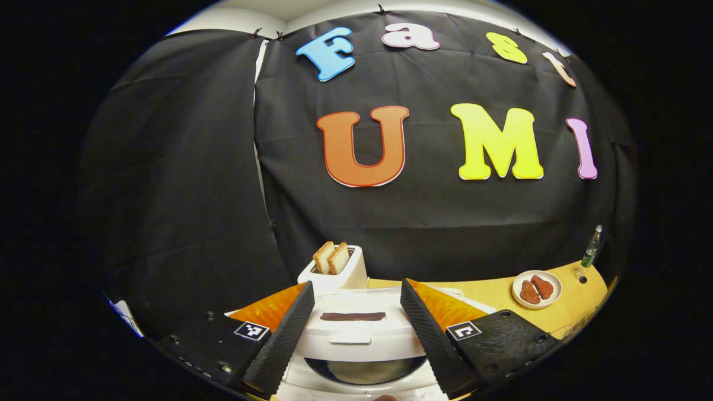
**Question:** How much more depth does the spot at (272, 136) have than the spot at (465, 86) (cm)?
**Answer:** About 18.9 cm.

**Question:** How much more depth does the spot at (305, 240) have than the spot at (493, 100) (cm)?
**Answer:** About 28.8 cm.

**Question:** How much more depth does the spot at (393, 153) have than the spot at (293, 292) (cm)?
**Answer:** About 43.9 cm.

